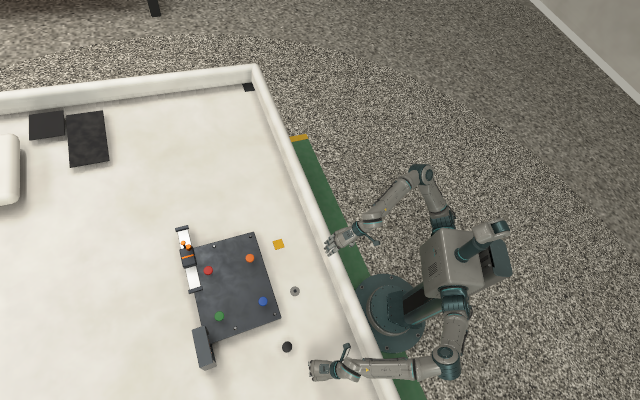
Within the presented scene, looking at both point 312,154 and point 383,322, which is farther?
point 312,154

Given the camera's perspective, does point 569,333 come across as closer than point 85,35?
Yes

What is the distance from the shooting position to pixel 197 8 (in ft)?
12.419

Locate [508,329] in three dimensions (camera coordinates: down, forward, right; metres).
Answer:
(0.956, 2.522, 1.391)

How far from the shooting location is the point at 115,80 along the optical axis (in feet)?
6.260

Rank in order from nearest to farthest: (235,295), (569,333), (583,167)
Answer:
(235,295), (569,333), (583,167)

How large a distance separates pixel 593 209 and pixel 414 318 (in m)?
2.402

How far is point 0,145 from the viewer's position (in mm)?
1619

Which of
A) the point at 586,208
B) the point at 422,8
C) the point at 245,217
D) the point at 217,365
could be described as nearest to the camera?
the point at 217,365

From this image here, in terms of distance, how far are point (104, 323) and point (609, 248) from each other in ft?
12.652

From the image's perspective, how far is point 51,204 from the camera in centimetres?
163.0

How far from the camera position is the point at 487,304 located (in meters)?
2.594

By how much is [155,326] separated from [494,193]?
2937 millimetres

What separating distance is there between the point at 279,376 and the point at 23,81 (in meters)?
3.281

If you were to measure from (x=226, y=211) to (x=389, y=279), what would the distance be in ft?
4.431

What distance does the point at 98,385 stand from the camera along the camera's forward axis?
1.311 metres

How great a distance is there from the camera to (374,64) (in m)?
3.813

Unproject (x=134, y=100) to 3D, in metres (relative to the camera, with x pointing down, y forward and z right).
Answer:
(-0.589, 2.023, -1.098)

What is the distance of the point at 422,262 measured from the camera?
5.485ft

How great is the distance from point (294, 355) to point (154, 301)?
25.75 inches

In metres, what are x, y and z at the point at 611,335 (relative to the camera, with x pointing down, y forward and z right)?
(1.045, 2.637, 2.249)

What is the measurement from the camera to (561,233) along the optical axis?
3.056 m

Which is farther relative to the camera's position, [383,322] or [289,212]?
[383,322]
